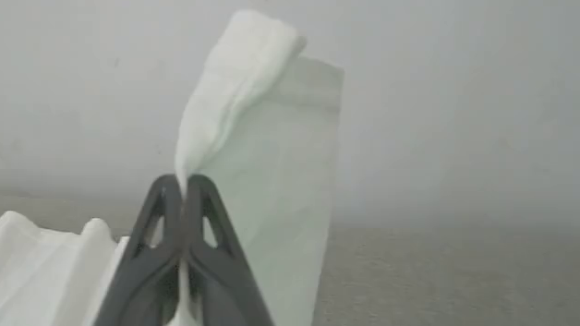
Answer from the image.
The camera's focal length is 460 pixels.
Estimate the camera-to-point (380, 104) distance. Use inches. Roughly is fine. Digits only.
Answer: 20
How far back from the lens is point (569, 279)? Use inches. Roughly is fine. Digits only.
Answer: 16
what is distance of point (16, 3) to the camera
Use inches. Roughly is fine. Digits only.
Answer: 17
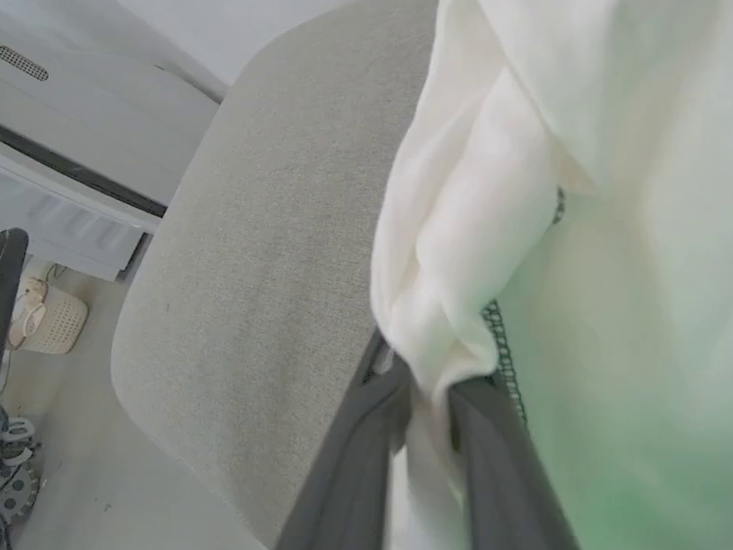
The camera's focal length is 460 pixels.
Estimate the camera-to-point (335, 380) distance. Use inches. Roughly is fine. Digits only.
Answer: 11
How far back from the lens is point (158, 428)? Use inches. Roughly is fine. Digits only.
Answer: 17
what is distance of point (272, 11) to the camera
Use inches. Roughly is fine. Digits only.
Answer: 26
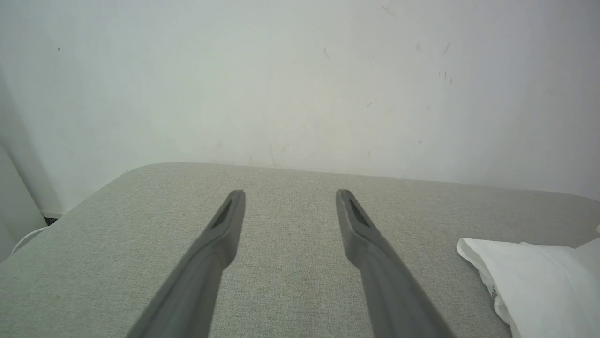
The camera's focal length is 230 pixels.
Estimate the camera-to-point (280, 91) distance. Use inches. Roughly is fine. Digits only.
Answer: 21
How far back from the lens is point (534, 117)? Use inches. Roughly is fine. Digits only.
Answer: 22
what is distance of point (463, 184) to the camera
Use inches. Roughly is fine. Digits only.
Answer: 18
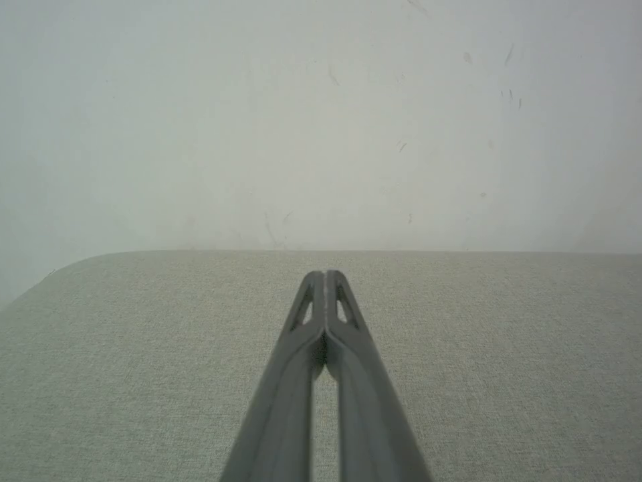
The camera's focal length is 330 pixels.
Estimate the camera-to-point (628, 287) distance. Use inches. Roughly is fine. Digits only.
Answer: 14
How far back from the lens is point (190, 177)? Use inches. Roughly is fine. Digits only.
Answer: 23
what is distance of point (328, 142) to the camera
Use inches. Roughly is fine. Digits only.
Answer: 21
